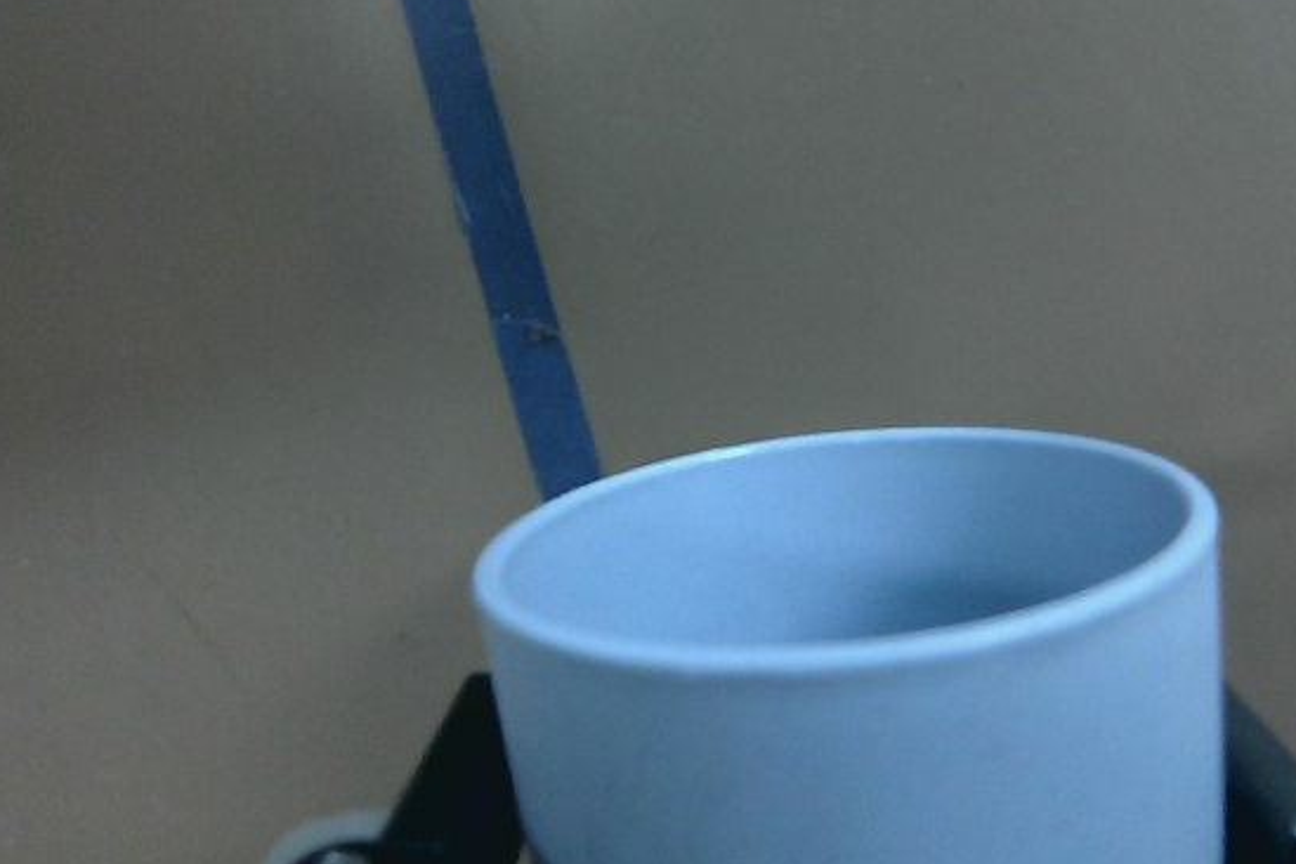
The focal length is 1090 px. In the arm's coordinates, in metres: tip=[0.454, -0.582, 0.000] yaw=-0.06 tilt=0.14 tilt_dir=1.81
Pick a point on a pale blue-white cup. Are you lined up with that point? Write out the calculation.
Pale blue-white cup: pixel (865, 681)
Where the gripper would land: (833, 697)
Error right in the picture ~ 0.001 m
Error up in the picture ~ 0.023 m
Picture right, in the arm's axes = (cos(yaw), sin(yaw)) = (cos(-0.06), sin(-0.06)) = (0.998, -0.060)
Picture up, in the arm's axes = (-sin(yaw), cos(yaw)) = (0.060, 0.998)
Move = error right * picture right + error up * picture up = 0.001 * (0.998, -0.060) + 0.023 * (0.060, 0.998) = (0.002, 0.023) m
New position = tip + move = (0.454, -0.582) + (0.002, 0.023) = (0.456, -0.559) m
Distance to move = sqrt(0.002**2 + 0.023**2) = 0.023 m
Lined up (within 0.02 m)? 0.023 >= 0.02, so no
